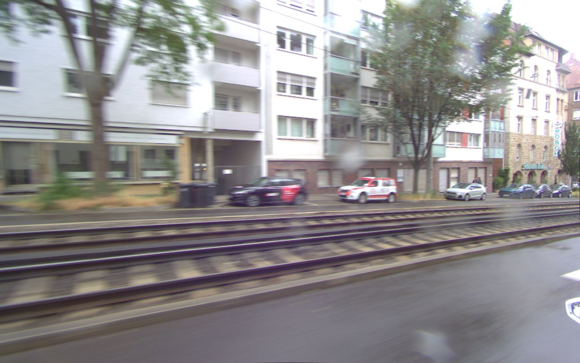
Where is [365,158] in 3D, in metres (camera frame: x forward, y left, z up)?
(24.48, -6.04, 1.99)

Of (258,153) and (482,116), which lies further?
(482,116)

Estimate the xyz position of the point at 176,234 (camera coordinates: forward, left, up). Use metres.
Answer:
(6.71, 2.62, -1.10)

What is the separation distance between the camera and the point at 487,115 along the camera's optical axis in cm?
3264

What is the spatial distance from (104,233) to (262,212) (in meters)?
4.81

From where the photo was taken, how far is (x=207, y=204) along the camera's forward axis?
1379 centimetres

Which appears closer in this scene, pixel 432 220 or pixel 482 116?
pixel 432 220

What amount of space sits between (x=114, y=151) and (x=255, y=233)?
72.5ft

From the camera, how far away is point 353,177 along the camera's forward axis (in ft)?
78.4

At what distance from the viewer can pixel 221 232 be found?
738 cm

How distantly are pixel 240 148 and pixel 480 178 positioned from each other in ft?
79.9

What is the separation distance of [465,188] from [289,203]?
1653 centimetres

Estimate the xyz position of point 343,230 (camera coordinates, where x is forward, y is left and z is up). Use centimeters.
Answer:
(811, -140, -121)

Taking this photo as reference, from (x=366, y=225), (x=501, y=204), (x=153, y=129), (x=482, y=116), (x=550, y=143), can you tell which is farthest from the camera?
(x=550, y=143)

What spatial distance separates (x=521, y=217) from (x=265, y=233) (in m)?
11.6

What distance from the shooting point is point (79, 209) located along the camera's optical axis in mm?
10905

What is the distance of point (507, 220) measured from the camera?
458 inches

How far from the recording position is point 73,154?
22.9 meters

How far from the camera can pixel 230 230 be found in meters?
7.44

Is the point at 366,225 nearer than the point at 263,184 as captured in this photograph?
Yes

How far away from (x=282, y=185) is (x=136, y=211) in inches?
267

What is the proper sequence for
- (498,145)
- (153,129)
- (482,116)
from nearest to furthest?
1. (153,129)
2. (482,116)
3. (498,145)

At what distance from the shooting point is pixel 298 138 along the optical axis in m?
21.1
